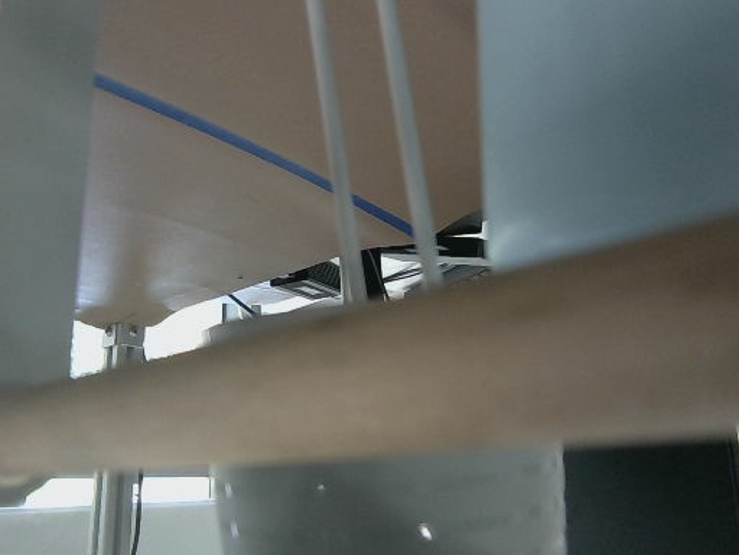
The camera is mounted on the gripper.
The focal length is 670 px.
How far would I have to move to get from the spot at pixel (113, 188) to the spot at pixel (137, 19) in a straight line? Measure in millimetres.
162mm
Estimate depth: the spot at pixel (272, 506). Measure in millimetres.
99mm
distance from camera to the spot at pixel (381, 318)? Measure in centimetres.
5.7cm
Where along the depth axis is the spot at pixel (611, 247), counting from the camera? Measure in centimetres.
5.5cm
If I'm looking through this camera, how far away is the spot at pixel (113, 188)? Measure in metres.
0.397m
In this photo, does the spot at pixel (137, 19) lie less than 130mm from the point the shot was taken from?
no
